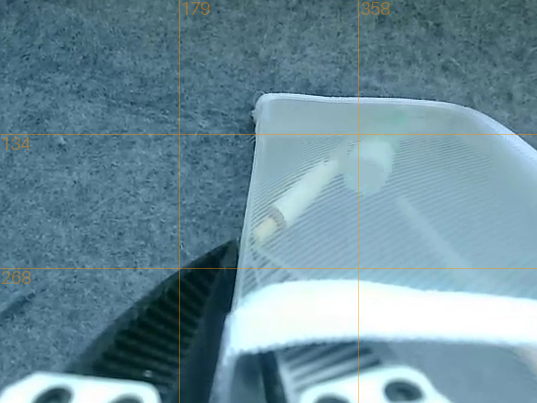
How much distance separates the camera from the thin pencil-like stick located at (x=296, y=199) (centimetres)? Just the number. 25.6
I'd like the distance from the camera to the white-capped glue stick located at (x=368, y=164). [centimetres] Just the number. 25.7
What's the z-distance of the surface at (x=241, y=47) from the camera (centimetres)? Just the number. 28.3
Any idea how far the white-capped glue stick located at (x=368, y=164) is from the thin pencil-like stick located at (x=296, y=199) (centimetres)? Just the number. 4.6
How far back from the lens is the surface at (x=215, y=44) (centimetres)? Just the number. 28.4
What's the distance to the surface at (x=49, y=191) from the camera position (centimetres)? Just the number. 27.8
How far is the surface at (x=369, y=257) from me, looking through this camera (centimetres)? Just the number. 25.3
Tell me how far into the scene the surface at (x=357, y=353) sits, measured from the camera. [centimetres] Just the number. 8.9
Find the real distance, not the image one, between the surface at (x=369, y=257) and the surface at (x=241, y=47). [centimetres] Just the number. 15.2
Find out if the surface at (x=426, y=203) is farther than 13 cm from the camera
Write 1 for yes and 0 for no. 1
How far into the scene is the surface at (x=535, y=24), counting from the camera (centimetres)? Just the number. 28.0
